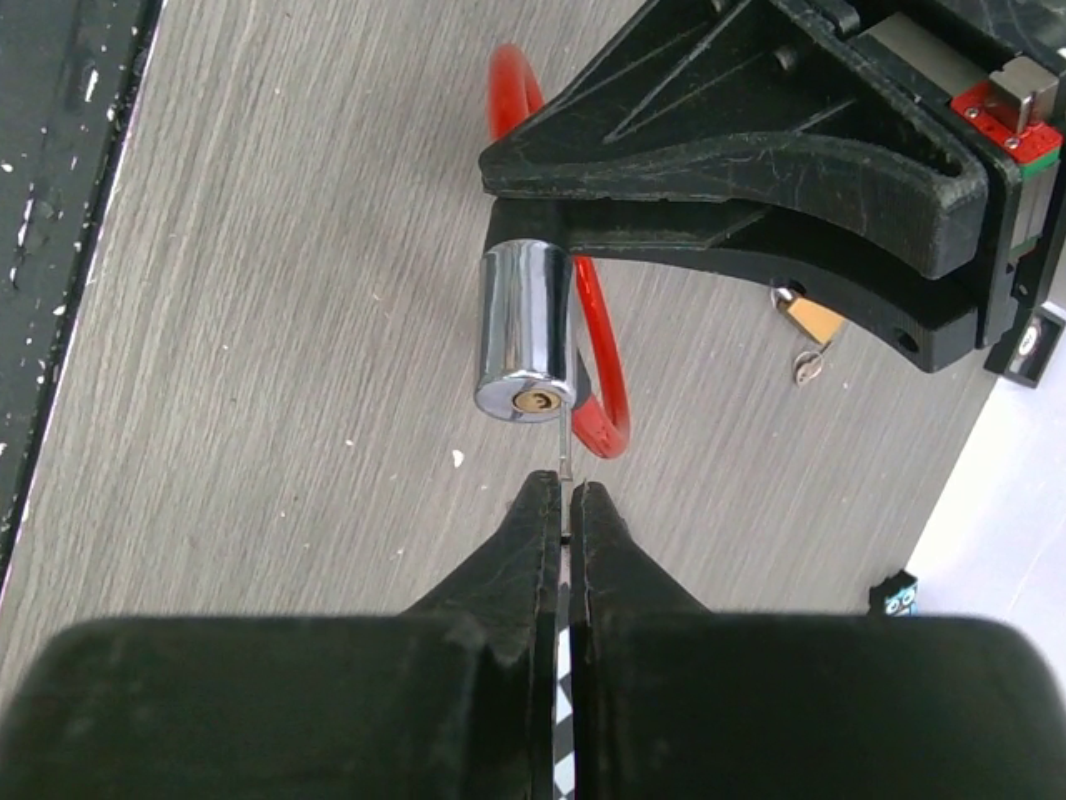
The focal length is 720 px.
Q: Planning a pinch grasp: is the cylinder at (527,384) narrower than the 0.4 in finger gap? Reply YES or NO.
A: NO.
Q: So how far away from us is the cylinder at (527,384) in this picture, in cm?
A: Depth: 16.7 cm.
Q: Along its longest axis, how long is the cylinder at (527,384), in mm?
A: I'd guess 45 mm.
